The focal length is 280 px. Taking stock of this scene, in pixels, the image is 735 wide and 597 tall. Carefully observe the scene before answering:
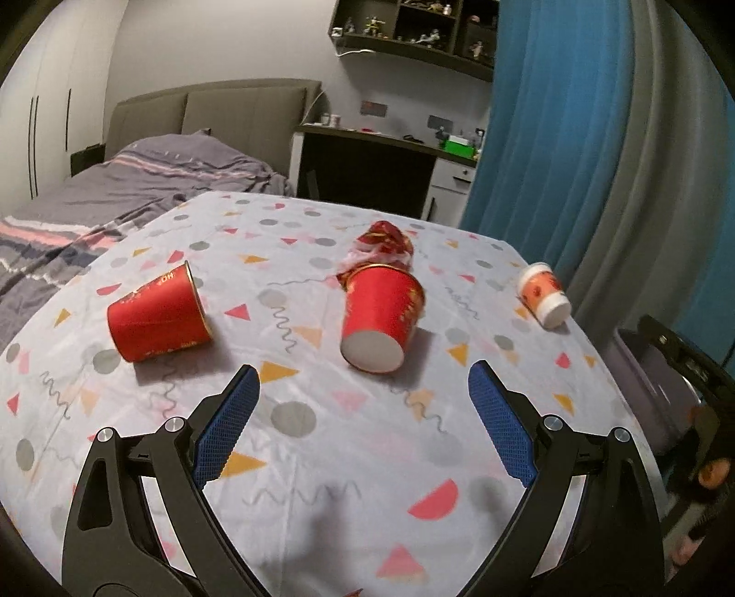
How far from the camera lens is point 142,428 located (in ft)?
0.437

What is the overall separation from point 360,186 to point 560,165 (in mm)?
1130

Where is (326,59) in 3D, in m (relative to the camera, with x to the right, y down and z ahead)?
(-0.248, -1.535, 1.347)

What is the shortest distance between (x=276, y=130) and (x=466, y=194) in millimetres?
1128

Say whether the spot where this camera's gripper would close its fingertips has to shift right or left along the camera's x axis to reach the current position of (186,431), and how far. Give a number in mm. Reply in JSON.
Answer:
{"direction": "left", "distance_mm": 53}

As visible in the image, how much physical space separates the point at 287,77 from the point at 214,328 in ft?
6.288

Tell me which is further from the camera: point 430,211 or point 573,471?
point 430,211

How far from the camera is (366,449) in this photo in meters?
0.170

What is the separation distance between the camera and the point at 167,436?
2.34 inches

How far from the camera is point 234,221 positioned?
0.444m

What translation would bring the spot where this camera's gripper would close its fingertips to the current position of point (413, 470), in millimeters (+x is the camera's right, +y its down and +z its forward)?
(34, 85, 29)

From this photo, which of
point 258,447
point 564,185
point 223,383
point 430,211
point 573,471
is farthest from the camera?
point 430,211

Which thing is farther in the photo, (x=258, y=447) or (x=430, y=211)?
(x=430, y=211)

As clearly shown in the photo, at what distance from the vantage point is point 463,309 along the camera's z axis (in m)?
0.341

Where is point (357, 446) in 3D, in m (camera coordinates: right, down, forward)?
(-0.005, 0.104, 0.171)

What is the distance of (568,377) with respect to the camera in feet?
0.851

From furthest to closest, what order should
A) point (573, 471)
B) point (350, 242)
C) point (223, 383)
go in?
point (350, 242), point (223, 383), point (573, 471)

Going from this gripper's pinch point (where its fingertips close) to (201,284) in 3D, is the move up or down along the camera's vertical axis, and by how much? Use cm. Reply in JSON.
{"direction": "up", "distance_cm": 4.5}

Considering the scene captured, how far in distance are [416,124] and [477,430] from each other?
1.902 metres

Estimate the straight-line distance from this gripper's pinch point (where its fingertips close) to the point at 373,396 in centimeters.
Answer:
9.2

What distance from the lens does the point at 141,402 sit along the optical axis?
14.9cm

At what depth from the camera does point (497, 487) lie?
150mm

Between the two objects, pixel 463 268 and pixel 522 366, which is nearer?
pixel 522 366

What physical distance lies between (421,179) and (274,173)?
0.767m

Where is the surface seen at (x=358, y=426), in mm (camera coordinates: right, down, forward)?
(-4, 96, 184)

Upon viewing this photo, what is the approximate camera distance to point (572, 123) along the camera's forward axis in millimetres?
511

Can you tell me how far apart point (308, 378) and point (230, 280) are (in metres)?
0.163
